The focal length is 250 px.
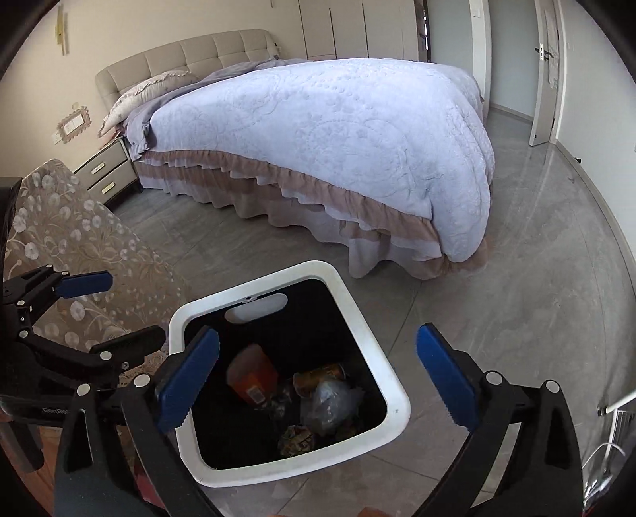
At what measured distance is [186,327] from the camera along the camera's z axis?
0.24 meters

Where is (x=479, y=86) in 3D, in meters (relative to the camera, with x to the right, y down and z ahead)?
(1.759, -1.901, 1.689)

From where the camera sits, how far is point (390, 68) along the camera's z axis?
1.026ft

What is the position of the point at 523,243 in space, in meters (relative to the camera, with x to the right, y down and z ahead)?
(0.712, -0.063, 0.625)

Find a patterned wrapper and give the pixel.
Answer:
(296, 437)

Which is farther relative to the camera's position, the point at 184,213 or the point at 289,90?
the point at 184,213

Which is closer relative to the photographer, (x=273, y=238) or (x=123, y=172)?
(x=273, y=238)

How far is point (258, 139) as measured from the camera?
51.5 cm

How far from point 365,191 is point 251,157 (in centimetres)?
33.1

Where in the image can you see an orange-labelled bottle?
(252, 378)

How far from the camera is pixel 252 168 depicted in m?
0.59

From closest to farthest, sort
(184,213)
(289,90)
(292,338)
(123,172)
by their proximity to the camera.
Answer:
(292,338)
(289,90)
(184,213)
(123,172)

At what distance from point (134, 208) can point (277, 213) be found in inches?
43.74

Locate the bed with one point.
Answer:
(357, 131)

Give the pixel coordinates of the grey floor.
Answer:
(536, 298)

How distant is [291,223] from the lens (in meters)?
0.73

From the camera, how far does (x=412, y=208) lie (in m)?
0.36

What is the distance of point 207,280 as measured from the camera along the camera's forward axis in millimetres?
682

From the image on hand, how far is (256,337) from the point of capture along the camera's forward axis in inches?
12.64

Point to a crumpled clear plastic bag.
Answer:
(330, 401)

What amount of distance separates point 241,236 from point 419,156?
2.084ft

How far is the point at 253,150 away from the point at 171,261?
51.0 centimetres
